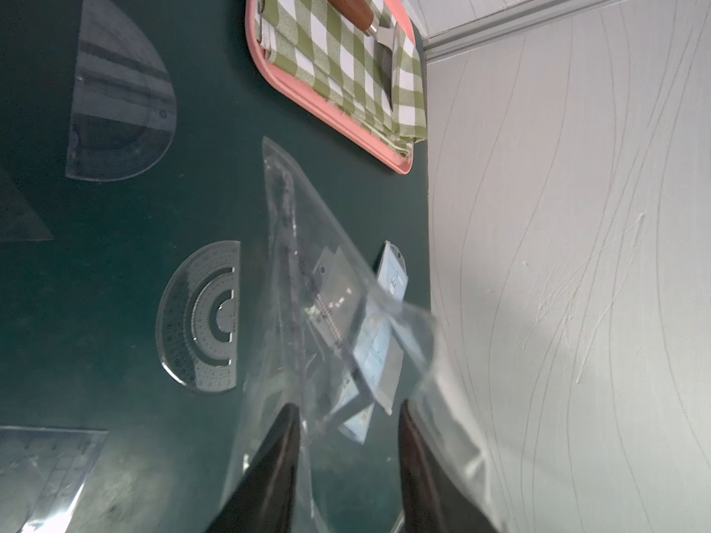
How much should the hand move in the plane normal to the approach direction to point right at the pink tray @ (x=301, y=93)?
Left: 0.040 m, up: 0.076 m.
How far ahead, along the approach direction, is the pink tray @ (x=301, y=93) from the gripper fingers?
0.237 m.
